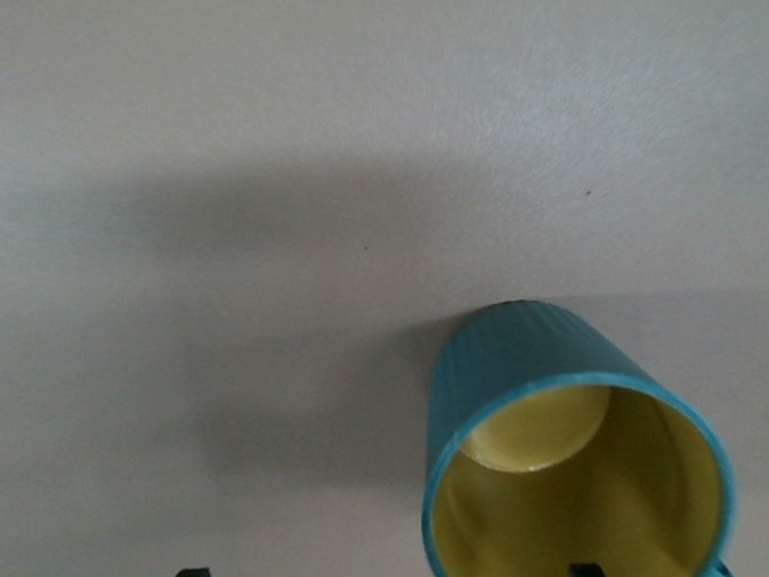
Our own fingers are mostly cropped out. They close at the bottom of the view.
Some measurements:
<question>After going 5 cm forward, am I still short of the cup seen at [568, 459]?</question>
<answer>Yes</answer>
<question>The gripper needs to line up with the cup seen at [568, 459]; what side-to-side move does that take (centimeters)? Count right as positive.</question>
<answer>+7.0</answer>
